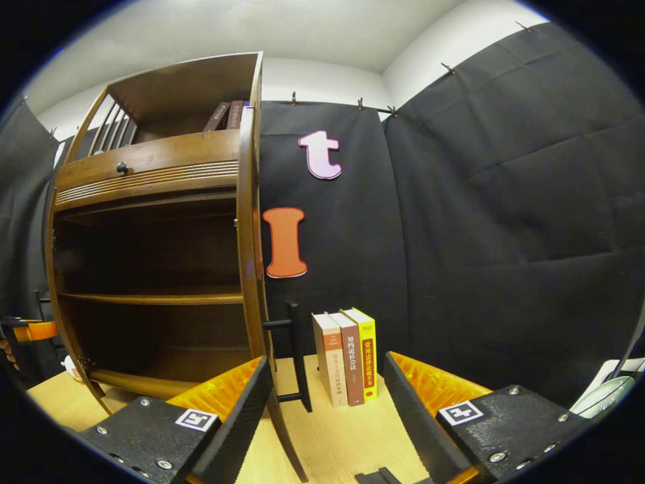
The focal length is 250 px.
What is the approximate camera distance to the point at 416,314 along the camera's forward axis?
42.88 inches

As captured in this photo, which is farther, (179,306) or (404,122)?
(404,122)

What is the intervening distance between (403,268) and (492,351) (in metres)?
0.63

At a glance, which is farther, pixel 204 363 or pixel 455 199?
pixel 455 199

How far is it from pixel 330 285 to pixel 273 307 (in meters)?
0.28

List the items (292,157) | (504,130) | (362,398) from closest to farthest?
(362,398) → (504,130) → (292,157)

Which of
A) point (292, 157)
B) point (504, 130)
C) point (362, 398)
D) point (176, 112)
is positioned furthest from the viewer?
point (292, 157)

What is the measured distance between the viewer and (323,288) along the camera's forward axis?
1.06m

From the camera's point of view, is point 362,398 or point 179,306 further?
point 179,306

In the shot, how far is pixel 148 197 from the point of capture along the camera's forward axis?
0.39m

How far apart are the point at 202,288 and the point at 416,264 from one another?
0.95 meters

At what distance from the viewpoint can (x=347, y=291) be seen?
1074 millimetres

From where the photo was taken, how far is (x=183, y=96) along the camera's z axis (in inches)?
25.79

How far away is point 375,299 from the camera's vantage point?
1.09 meters

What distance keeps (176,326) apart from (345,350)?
653 mm

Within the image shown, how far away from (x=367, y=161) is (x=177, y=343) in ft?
4.23

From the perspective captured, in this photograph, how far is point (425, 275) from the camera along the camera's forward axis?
3.467 ft

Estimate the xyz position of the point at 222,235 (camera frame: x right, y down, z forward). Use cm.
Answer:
(-34.6, -2.4, 78.9)

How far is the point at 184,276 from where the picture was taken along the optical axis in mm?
744

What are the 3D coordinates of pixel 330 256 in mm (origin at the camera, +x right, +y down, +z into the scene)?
(37, 73, 1078)

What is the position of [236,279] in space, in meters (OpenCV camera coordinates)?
(-0.297, 0.147, 0.786)

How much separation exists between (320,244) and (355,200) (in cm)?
29.8

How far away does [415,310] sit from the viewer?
1100 mm
